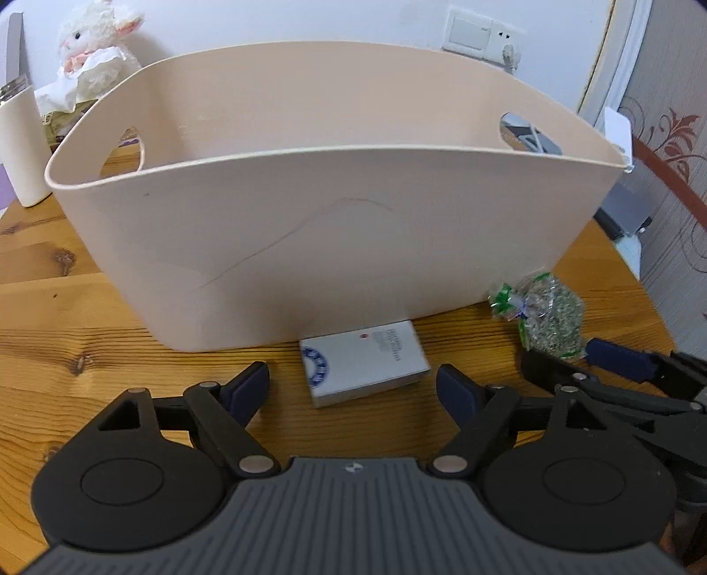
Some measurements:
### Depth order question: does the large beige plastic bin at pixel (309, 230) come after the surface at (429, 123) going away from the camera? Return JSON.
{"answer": false}

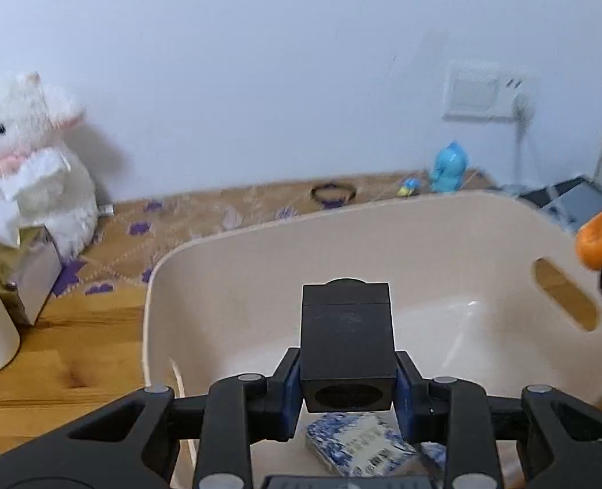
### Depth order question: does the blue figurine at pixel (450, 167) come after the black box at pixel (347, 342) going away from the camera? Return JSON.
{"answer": true}

